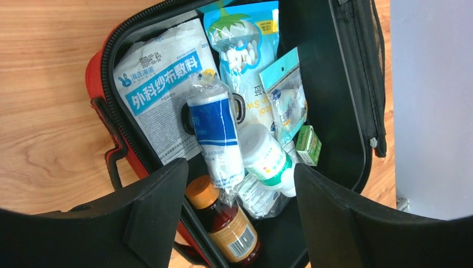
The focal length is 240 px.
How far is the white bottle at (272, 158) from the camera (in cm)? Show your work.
Real span ≈ 3.8 cm
Opposite edges: (254, 174), (283, 149)
Apparent span = √((283 − 254)² + (174 − 149)²) = 38 px
Distance = focal length × real span ÷ apparent span = 240 × 3.8 ÷ 38 = 24.0 cm
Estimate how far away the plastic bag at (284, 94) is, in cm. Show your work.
Real span ≈ 9.0 cm
Opposite edges: (278, 59), (292, 139)
Apparent span = √((292 − 278)² + (139 − 59)²) = 81 px
Distance = focal length × real span ÷ apparent span = 240 × 9.0 ÷ 81 = 26.7 cm
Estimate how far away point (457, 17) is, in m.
0.437
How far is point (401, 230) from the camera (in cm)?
5.0
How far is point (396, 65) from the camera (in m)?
0.528
